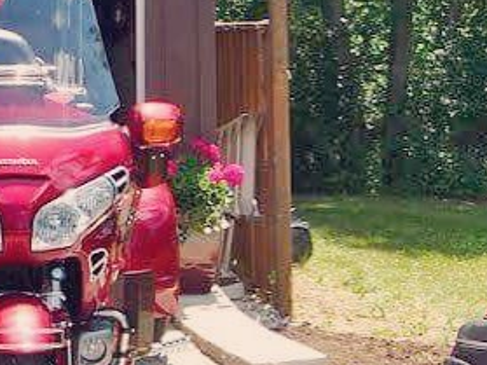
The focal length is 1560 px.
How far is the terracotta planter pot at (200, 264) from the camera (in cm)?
879.7
